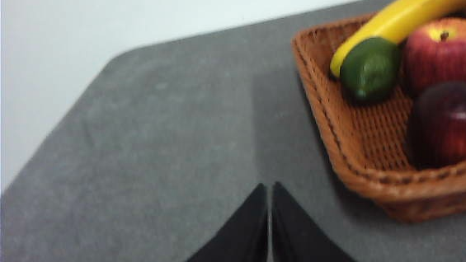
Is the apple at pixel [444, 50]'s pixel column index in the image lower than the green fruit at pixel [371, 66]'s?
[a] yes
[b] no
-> b
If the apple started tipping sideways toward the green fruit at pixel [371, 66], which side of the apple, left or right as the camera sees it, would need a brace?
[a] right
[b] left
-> b
